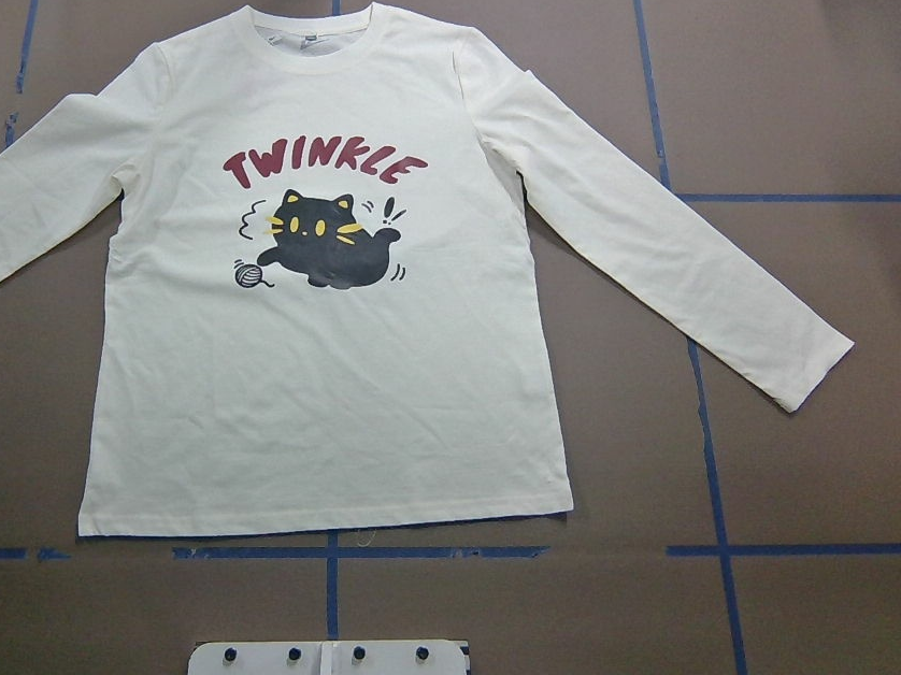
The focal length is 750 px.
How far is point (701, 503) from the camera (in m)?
0.78
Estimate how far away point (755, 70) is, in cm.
97.5
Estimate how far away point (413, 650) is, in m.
0.72
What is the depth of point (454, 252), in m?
0.87
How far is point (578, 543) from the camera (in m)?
0.76
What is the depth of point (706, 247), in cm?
87.8
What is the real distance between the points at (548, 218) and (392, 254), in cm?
18.9
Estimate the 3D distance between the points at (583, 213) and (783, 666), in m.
0.51
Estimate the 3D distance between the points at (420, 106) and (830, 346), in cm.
54.3
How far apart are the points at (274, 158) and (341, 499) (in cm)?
41.0
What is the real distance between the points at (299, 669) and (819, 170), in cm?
83.3
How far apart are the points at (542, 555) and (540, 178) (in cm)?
42.1
